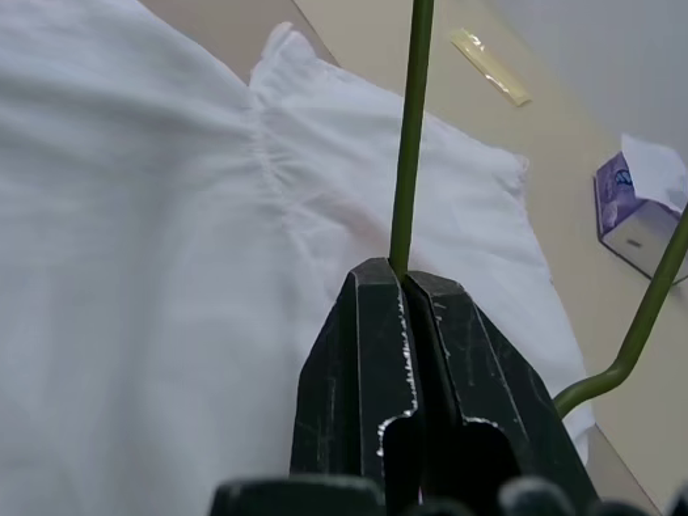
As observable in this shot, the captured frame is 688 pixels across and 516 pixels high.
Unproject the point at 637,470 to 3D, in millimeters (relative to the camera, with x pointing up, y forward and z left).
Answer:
(-137, 327, -188)

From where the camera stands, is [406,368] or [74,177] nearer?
[406,368]

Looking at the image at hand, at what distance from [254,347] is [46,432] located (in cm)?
8.2

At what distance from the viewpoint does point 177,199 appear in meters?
0.260

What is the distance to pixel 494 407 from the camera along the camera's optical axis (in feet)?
0.197

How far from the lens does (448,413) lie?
0.060 m

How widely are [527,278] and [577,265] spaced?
0.321 ft

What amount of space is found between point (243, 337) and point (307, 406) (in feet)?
0.558

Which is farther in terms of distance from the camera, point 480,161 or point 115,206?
point 480,161

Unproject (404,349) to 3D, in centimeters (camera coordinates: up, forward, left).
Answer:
(-1.2, 6.7, -0.8)

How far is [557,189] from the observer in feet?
1.720

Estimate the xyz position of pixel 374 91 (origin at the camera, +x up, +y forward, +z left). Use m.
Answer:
(0.130, 0.403, -0.024)

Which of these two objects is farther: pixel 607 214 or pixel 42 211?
pixel 607 214

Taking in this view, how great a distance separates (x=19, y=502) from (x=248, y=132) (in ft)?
0.692

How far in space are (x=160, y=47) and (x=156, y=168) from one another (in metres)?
0.094

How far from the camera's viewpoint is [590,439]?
32.2cm

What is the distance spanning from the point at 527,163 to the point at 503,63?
0.202m

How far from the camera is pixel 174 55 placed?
12.36 inches

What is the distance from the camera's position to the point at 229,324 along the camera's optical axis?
23.0cm

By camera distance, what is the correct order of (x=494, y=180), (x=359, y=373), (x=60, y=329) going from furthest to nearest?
(x=494, y=180) → (x=60, y=329) → (x=359, y=373)

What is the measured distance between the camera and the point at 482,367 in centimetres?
6.5

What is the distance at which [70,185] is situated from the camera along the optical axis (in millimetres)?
240

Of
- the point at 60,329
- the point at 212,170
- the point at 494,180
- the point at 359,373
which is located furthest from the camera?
the point at 494,180
